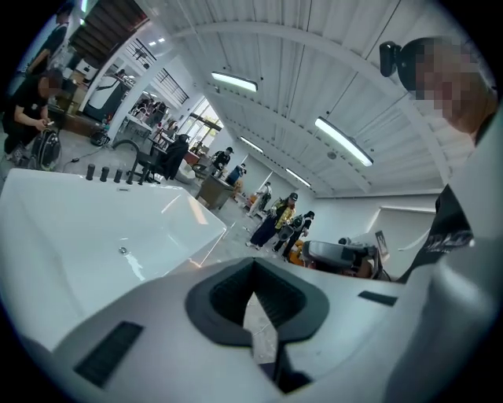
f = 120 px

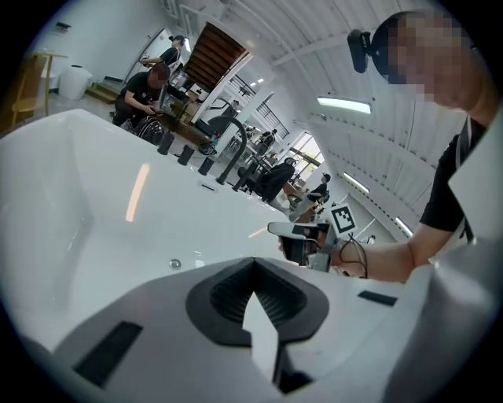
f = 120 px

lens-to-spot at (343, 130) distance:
7 ft
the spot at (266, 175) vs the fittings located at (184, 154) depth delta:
5 ft
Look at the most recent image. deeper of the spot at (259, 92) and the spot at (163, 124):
the spot at (259, 92)
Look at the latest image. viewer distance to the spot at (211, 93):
7 ft
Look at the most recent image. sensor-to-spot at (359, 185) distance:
10 ft
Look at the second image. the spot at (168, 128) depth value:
7 ft
